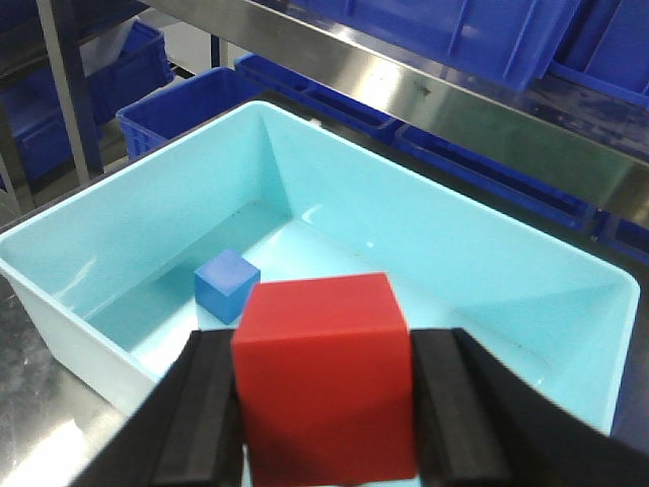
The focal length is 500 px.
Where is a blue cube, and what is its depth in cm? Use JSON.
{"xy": [224, 284], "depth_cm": 35.9}
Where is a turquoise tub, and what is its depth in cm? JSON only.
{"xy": [61, 278], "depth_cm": 32.2}
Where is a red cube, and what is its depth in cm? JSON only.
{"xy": [327, 379], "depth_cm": 9.6}
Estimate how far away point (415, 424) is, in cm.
10.0
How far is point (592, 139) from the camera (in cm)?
44.6
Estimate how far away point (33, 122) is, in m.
1.240
